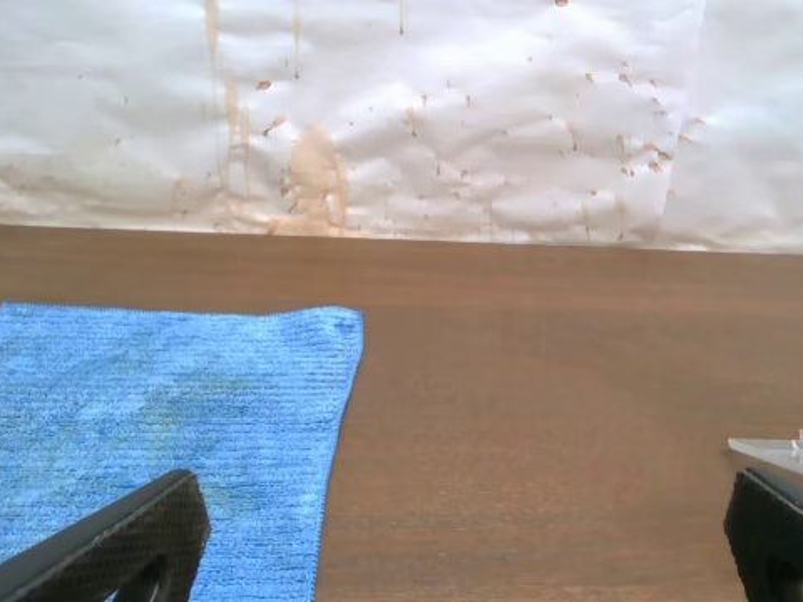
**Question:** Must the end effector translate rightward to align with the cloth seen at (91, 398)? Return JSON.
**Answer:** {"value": false}

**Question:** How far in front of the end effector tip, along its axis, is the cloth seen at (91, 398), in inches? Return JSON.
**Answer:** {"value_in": 8.0}

